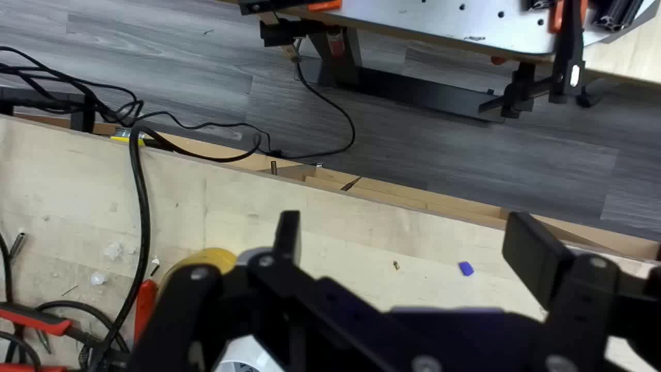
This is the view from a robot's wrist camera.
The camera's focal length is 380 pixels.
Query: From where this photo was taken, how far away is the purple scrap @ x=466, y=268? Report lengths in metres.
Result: 0.362 meters
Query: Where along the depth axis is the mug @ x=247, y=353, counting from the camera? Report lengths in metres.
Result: 0.317 meters
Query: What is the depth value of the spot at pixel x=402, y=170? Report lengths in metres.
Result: 1.255 meters
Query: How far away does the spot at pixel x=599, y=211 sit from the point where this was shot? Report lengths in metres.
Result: 1.198 meters
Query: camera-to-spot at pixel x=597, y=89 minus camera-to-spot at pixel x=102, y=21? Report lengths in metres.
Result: -0.219 meters
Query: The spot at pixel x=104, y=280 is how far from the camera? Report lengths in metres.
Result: 0.404 meters
